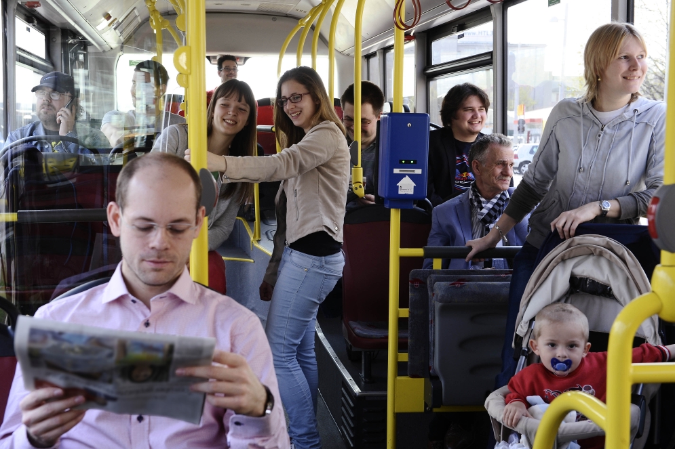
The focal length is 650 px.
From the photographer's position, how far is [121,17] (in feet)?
10.5

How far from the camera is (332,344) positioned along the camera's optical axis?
4.04 m

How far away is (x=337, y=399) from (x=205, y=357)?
259 centimetres

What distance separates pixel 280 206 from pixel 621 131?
147cm

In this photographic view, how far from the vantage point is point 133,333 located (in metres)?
1.11

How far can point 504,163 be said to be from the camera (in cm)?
322

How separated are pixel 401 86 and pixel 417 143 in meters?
0.25

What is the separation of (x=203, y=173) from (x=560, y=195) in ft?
4.50

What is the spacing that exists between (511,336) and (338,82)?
7.60 metres

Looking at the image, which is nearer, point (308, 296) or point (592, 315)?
point (592, 315)

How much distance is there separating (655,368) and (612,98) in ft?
4.15

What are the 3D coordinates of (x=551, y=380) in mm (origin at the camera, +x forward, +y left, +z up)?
(2059, -673, -491)

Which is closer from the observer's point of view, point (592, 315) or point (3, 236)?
point (592, 315)

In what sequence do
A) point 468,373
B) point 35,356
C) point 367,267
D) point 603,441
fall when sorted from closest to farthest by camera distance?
point 35,356, point 603,441, point 468,373, point 367,267

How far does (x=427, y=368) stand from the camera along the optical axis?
9.32ft

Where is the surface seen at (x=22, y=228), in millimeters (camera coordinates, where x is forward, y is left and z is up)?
(2857, 1379, -18)

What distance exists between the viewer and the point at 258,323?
1.56m

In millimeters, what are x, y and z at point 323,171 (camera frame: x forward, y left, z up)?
(2748, 60, 222)

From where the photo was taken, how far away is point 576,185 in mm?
2350

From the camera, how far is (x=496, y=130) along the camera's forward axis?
5016mm

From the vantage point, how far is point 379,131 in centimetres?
287

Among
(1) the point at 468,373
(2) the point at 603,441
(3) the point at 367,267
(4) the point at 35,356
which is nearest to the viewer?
(4) the point at 35,356
